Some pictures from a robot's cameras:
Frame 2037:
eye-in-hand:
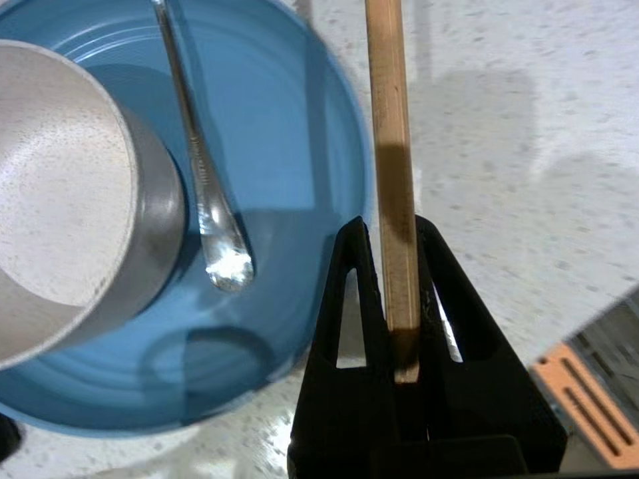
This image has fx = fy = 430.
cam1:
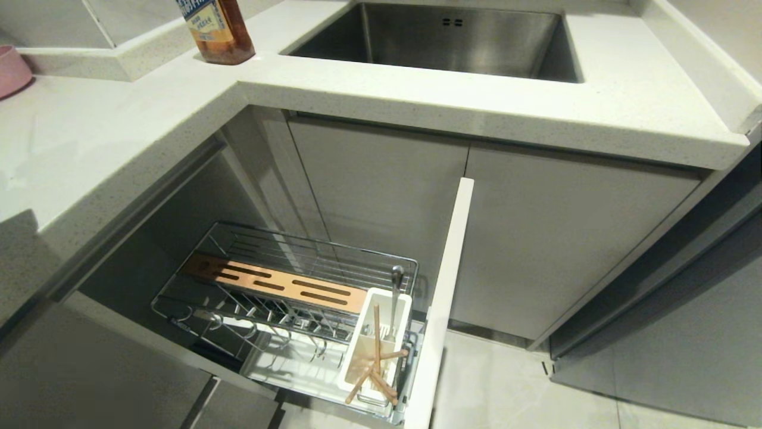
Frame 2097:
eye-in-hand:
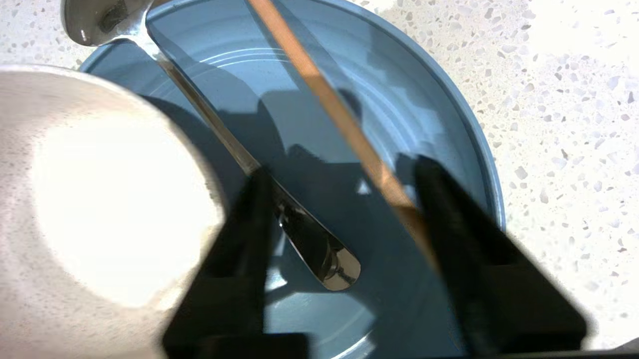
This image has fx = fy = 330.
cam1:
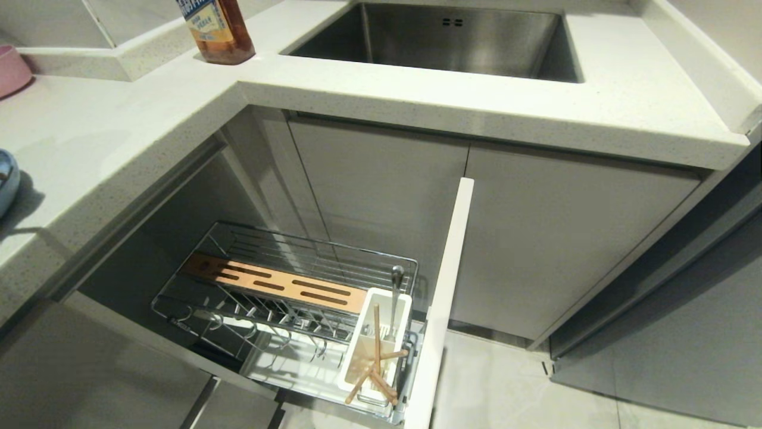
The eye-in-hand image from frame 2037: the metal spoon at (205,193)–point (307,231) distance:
4.9 centimetres
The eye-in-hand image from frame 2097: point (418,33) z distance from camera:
14.9 centimetres
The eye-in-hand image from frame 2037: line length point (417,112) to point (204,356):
15.2 centimetres
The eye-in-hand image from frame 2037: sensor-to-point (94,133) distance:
21.0 centimetres
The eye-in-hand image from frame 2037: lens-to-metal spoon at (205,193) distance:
20.1 centimetres
